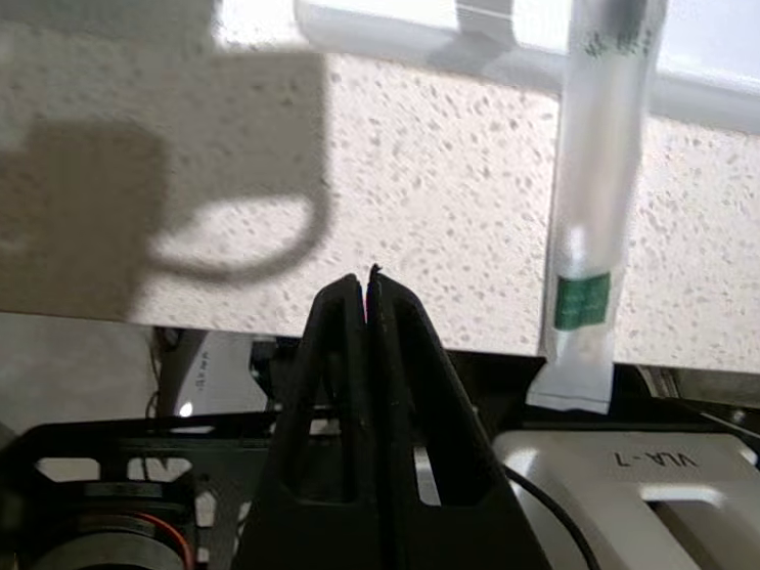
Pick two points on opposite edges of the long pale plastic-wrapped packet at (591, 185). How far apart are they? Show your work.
Real size ≈ 3.4 cm
Edges: (554, 181), (634, 190)
Size in pixels = √((634 - 554)² + (190 - 181)²) = 81 px
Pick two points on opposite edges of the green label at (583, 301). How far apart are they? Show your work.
Real size ≈ 2.6 cm
Edges: (555, 301), (608, 301)
Size in pixels = 608 - 555 = 53 px
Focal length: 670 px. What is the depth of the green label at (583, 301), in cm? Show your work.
Distance from the camera = focal length · real size / size in pixels = 670 · 2.6 / 53 = 32.9 cm
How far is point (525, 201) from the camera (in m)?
0.30
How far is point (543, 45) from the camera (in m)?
0.30
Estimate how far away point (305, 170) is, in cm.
28.0
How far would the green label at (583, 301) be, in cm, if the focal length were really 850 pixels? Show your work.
Distance from the camera = focal length · real size / size in pixels = 850 · 2.6 / 53 = 41.7 cm
